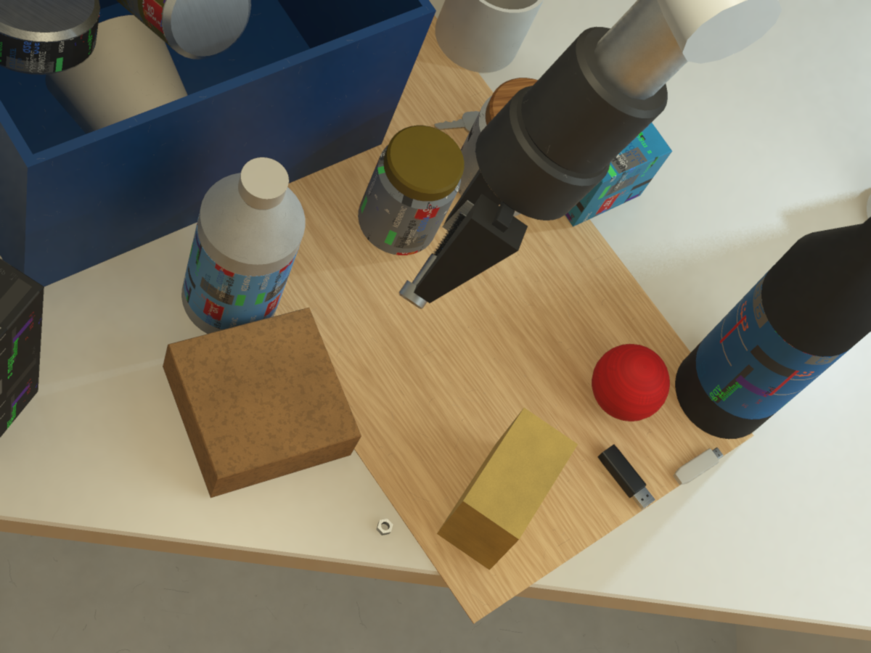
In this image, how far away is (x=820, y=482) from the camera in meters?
1.15

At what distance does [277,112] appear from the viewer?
1027 millimetres

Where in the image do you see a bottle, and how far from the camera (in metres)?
(242, 247), 0.967 metres

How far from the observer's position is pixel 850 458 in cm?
116.2

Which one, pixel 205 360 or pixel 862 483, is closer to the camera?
pixel 205 360

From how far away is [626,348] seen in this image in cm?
109.5

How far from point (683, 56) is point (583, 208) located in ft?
1.24

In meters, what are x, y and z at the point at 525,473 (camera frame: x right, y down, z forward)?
(0.060, 0.098, 1.009)

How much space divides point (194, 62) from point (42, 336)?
0.26 metres

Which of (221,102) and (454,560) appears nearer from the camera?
(221,102)

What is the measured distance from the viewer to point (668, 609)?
3.559ft

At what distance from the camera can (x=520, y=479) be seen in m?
1.01

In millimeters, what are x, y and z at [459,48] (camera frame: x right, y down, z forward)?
(19, -222, 1213)

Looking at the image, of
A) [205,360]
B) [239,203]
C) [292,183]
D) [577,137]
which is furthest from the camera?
[292,183]

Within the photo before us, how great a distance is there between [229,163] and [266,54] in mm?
164

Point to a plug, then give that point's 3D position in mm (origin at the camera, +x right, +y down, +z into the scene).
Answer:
(697, 466), at (193, 103, 1116)

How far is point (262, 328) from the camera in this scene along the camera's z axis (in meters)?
1.04

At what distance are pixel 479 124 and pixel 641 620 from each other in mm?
808

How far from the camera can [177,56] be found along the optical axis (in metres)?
1.16
